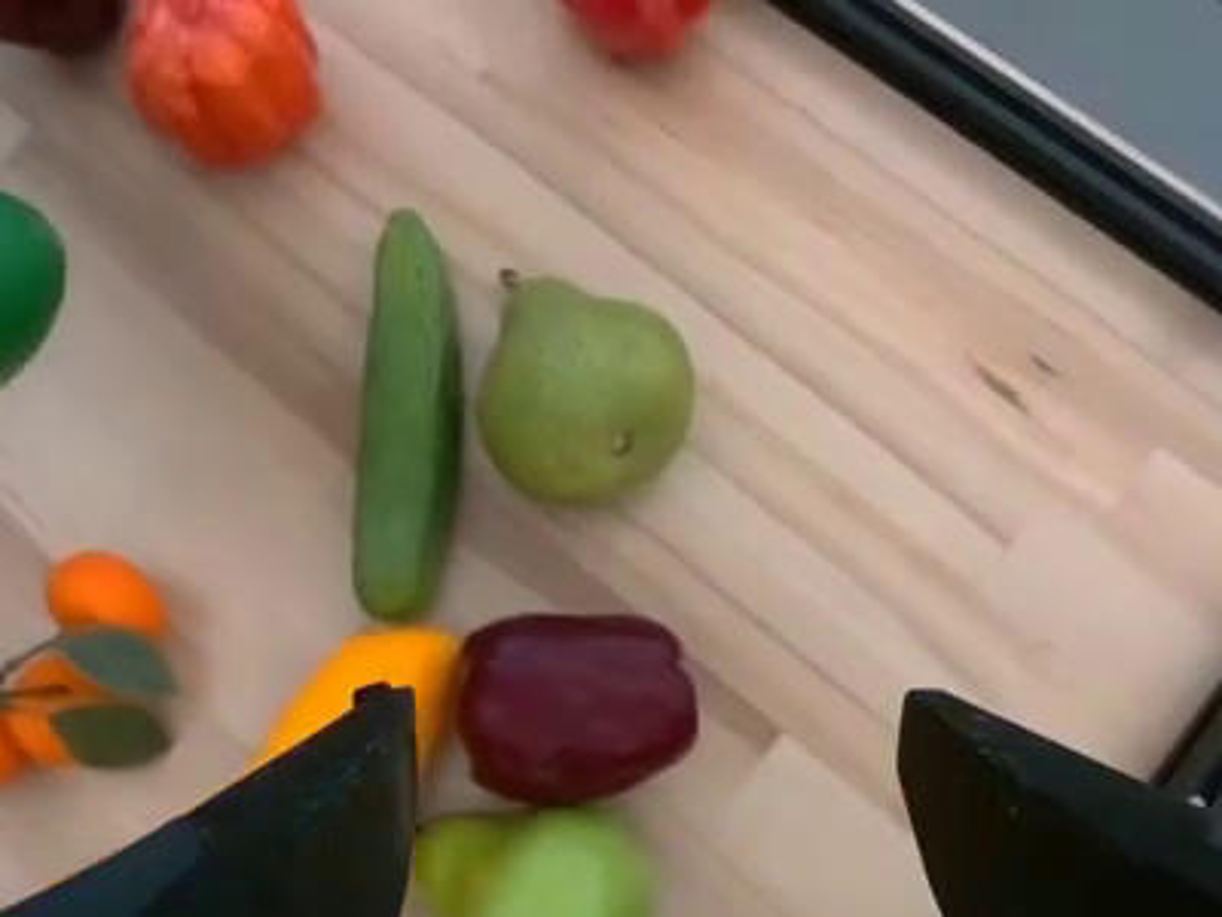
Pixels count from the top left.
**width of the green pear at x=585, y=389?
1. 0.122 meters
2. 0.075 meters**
2

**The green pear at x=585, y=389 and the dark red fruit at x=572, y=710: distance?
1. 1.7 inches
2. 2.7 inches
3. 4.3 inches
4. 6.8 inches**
3

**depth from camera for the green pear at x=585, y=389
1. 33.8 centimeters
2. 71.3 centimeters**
1

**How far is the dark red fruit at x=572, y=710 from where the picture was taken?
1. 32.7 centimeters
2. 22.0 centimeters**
1

